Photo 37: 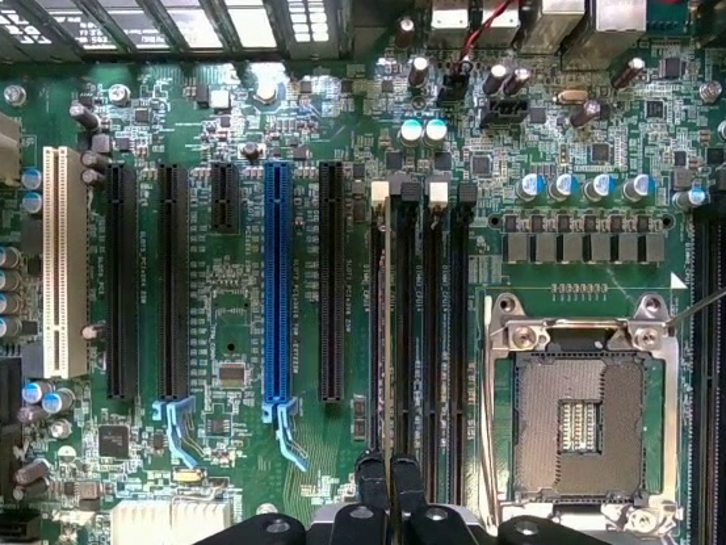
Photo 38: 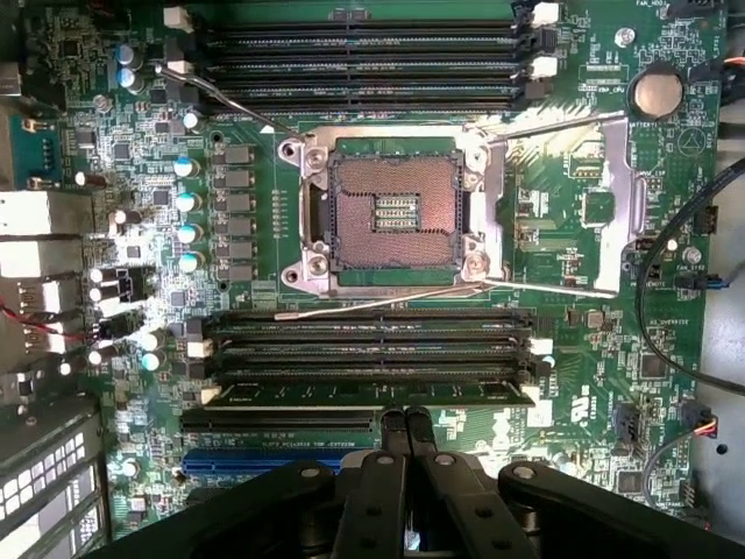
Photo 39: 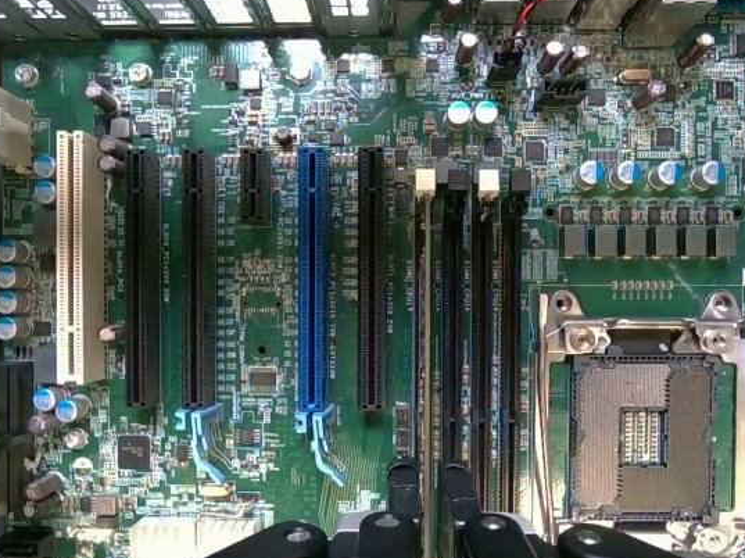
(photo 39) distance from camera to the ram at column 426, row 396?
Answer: The distance from the camera to the ram at column 426, row 396 is 19.1 centimetres.
